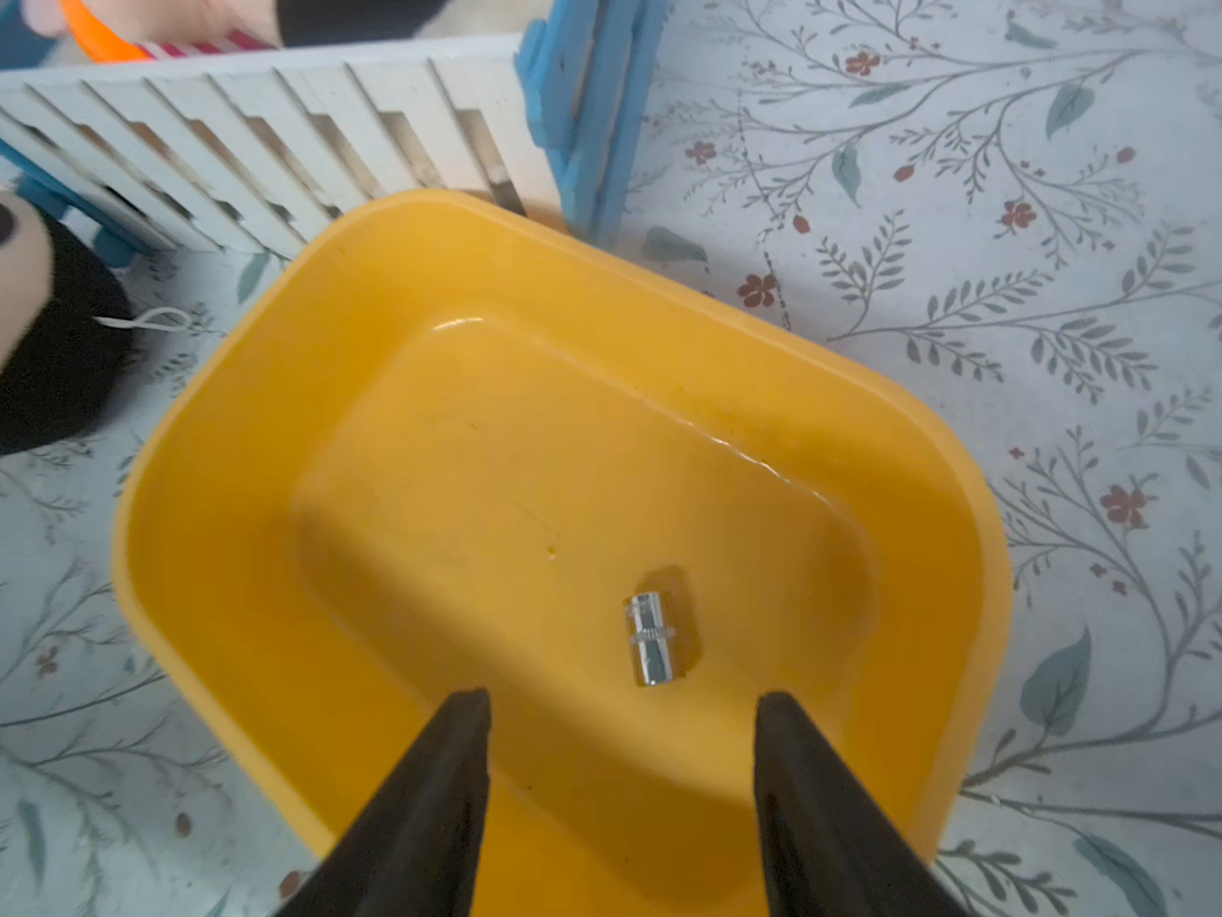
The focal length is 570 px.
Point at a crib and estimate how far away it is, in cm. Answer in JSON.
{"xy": [205, 153], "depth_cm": 24.7}
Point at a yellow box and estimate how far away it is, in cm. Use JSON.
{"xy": [486, 434], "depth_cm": 23.8}
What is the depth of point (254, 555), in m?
0.221
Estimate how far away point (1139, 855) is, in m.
0.154
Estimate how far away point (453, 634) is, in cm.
21.0
